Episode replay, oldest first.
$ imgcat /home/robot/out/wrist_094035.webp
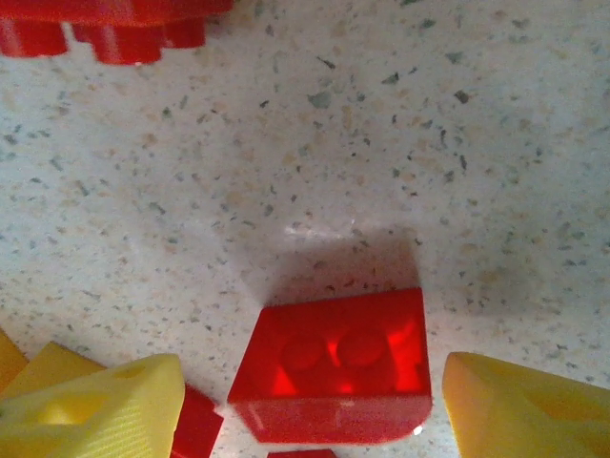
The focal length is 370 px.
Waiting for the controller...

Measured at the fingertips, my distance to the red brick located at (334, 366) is 9 millimeters.
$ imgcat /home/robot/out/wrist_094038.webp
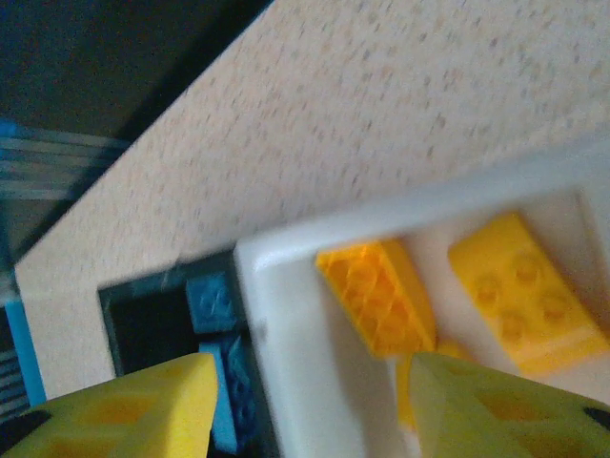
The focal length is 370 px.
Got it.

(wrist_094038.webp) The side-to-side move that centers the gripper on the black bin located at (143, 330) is 99 millimeters left.
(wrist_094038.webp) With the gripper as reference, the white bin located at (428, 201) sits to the right.
